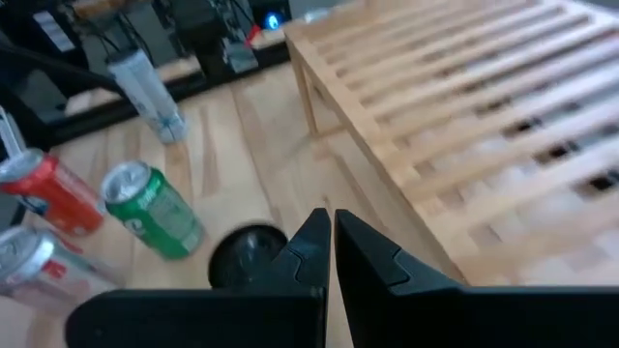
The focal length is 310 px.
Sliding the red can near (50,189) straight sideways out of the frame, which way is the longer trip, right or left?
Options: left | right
right
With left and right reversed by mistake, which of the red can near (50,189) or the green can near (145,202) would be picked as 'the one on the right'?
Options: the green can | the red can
the red can
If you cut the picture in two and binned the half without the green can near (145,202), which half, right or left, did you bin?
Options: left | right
right
